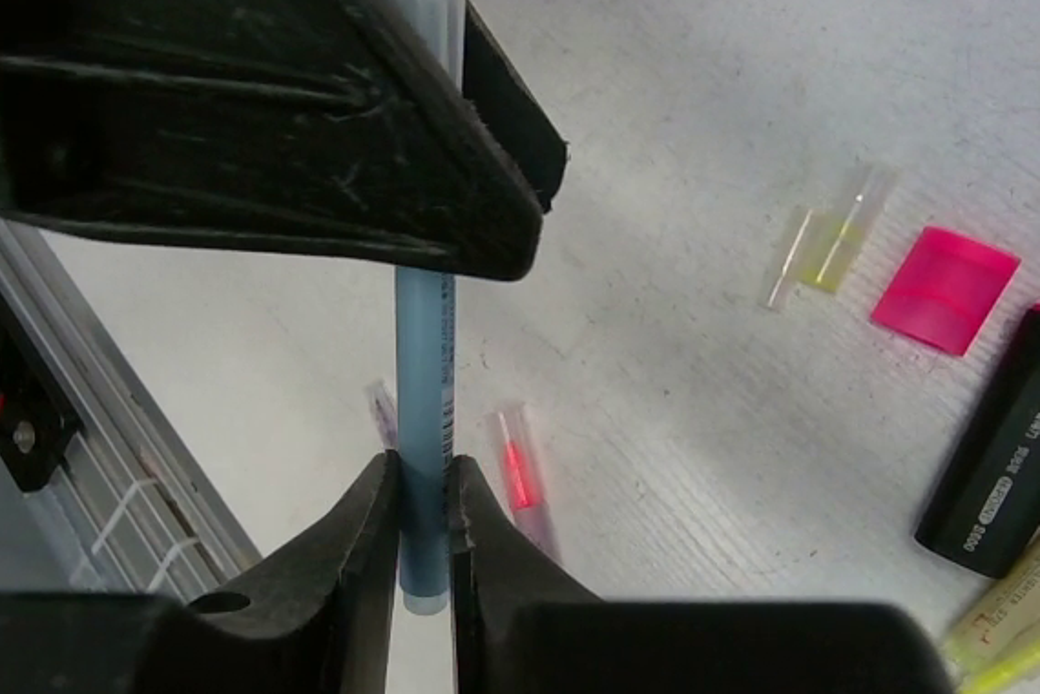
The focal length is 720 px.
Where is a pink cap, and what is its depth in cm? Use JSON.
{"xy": [953, 278], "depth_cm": 20.0}
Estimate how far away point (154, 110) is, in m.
0.108
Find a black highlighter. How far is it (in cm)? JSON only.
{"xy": [980, 519], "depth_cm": 19.9}
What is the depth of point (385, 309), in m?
0.316
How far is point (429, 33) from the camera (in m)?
0.107
